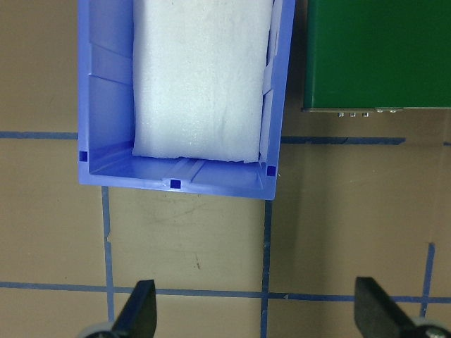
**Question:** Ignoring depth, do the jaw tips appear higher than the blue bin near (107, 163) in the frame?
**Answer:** No.

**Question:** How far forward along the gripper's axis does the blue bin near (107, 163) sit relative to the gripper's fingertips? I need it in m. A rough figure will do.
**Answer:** 0.21 m ahead.

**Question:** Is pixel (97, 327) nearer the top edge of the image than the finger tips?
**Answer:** No.

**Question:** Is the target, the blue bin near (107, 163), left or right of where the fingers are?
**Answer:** For the blue bin near (107, 163), it's left.

